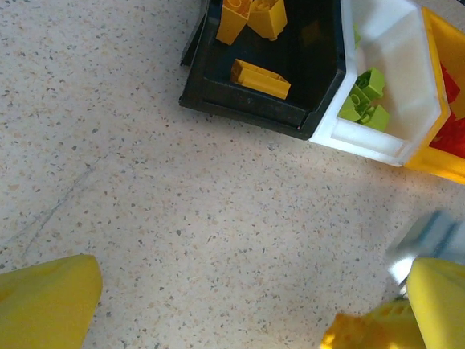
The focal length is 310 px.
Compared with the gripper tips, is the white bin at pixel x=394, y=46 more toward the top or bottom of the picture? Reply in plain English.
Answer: The white bin at pixel x=394, y=46 is closer to the top edge than the gripper tips.
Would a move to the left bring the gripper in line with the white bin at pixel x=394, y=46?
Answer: No
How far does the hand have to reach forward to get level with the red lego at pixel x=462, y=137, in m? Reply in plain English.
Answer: In the gripper's forward direction, the gap from the tips to the red lego at pixel x=462, y=137 measures 0.254 metres.
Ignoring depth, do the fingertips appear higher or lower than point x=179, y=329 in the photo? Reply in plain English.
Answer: In the photo, the fingertips appear higher than point x=179, y=329.
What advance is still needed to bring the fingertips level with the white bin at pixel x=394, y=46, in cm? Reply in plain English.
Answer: The fingertips would come level with the white bin at pixel x=394, y=46 after a forward move of 31.7 centimetres.
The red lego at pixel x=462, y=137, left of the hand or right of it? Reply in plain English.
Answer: Relative to the gripper, the red lego at pixel x=462, y=137 is on the right.
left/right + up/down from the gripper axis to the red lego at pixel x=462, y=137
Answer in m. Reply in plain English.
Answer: The sideways and vertical offset from the gripper's axis to the red lego at pixel x=462, y=137 is 0.231 metres right and 0.064 metres down.
